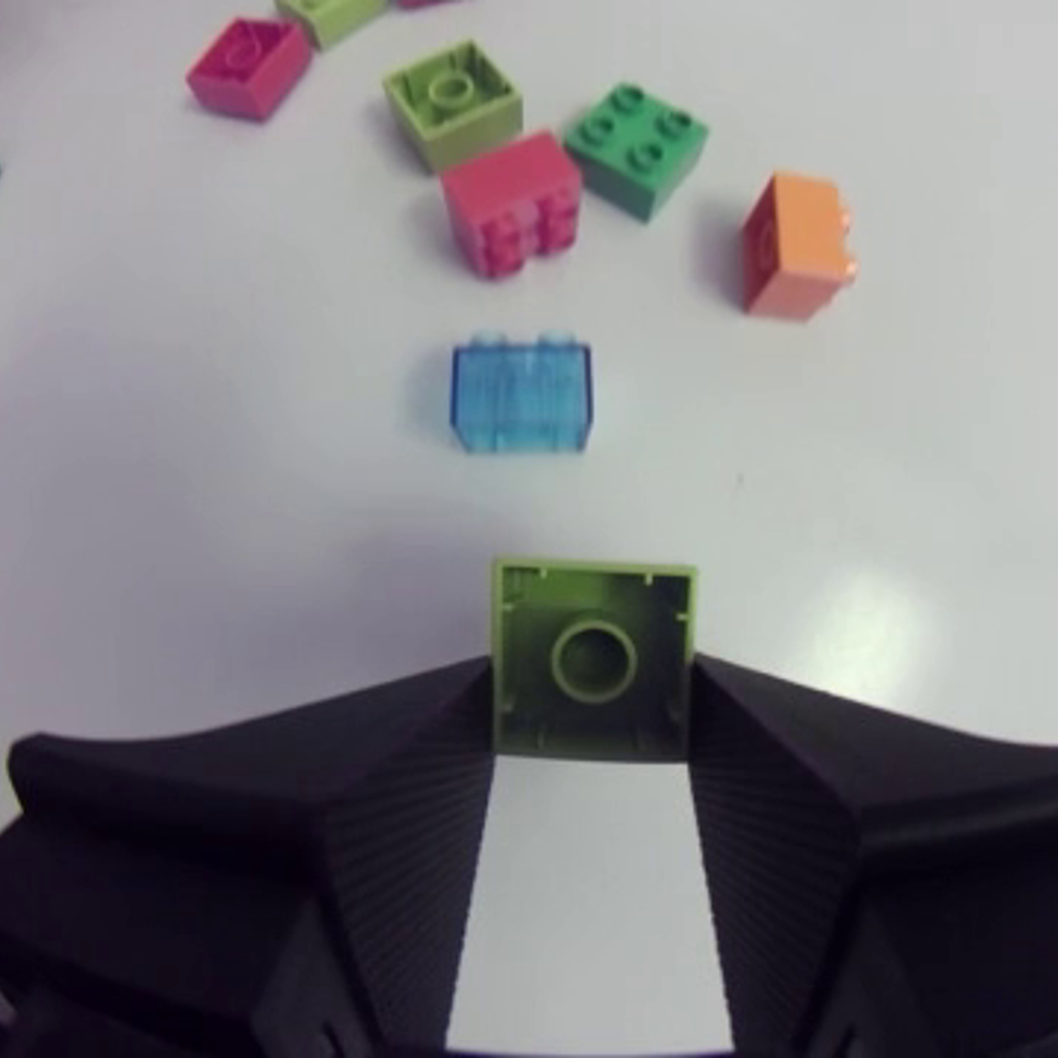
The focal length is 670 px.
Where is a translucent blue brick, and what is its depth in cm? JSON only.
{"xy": [524, 398], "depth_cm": 14.7}
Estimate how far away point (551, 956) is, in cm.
15.6
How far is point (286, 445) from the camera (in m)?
0.170
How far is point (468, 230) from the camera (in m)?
0.159
